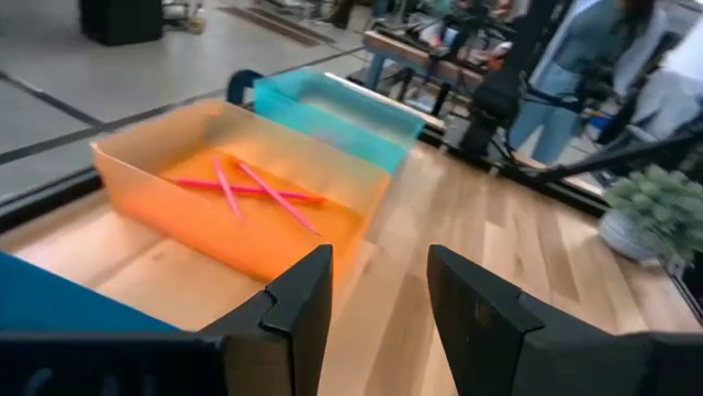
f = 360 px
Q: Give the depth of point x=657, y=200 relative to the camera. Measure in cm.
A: 53 cm, roughly.
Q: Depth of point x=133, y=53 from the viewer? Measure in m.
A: Looks like 2.91 m.
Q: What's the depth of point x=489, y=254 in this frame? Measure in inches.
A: Approximately 19 in.
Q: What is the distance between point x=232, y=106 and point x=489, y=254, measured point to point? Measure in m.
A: roughly 0.39 m
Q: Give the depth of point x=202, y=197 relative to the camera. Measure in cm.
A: About 40 cm.
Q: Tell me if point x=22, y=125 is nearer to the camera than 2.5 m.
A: yes
